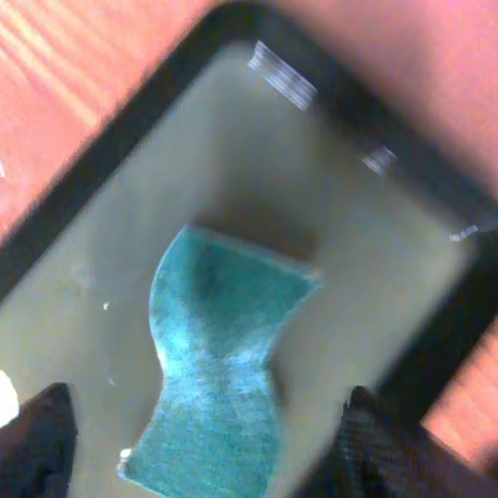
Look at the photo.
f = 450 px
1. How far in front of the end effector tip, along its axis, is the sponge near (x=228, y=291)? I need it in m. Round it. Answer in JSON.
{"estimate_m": 0.10}
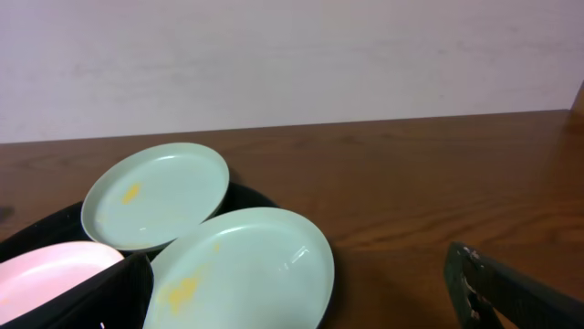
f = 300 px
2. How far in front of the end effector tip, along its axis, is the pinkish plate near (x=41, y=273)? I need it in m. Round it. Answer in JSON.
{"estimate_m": 0.16}
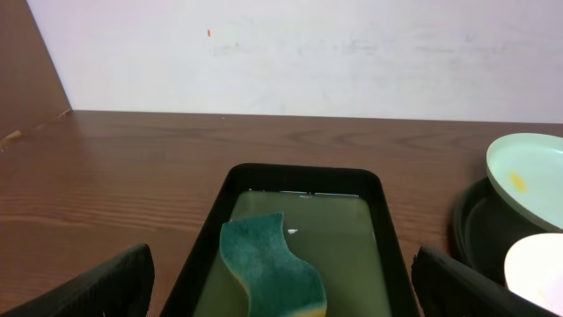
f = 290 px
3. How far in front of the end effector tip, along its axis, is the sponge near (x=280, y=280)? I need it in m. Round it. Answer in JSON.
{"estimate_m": 0.10}
